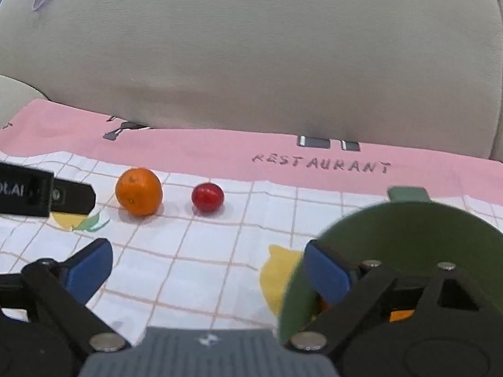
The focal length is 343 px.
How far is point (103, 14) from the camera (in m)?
0.500
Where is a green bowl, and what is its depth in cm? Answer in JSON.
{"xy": [443, 234], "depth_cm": 20.5}
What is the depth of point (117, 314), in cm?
24.3
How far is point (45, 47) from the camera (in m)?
0.550
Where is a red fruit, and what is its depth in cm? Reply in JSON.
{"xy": [208, 197], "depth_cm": 32.6}
